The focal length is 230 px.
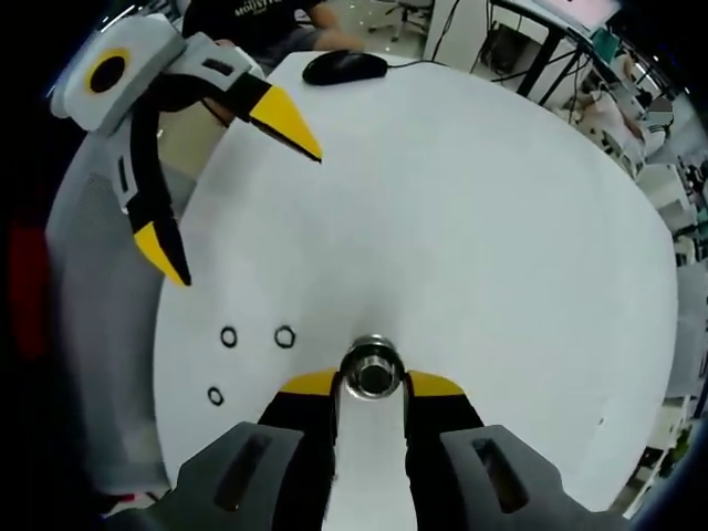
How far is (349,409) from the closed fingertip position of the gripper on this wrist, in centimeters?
6.2

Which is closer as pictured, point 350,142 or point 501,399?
point 501,399

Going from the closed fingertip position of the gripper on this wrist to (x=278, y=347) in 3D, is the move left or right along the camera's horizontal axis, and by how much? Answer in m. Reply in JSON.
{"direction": "left", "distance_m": 0.071}

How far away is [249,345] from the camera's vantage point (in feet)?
0.565

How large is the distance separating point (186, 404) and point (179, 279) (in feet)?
0.506

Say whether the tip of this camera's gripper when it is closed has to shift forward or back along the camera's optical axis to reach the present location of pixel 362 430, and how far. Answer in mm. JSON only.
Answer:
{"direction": "forward", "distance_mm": 33}

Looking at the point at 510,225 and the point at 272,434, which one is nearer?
the point at 272,434

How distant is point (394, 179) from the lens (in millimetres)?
198

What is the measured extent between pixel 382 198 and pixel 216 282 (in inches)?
6.52

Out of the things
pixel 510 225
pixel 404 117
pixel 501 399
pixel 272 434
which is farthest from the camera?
pixel 404 117

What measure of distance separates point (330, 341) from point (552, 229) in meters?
0.250

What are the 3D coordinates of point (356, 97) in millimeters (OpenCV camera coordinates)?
(-6, -202, 222)

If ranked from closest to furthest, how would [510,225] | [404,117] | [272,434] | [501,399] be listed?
[272,434] < [501,399] < [510,225] < [404,117]

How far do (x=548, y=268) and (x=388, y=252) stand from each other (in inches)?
6.52

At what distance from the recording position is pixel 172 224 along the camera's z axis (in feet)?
0.369

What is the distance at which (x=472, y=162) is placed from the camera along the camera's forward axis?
20.3 cm

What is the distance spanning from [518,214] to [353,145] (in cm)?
17.7

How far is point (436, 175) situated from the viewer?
199 millimetres

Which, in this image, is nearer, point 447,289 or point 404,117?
point 447,289

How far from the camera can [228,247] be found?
7.42 inches

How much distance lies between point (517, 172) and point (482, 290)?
0.477ft

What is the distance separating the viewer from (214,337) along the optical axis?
173mm

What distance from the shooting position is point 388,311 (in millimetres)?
177

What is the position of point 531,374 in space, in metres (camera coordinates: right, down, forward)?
(0.160, 0.098, 0.163)

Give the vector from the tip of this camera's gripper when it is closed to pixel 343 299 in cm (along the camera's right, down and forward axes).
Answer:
(-1.8, -4.0, 5.3)

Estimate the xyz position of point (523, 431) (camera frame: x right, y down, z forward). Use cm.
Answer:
(16.3, 16.3, 15.1)

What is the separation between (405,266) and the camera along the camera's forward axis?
183 mm
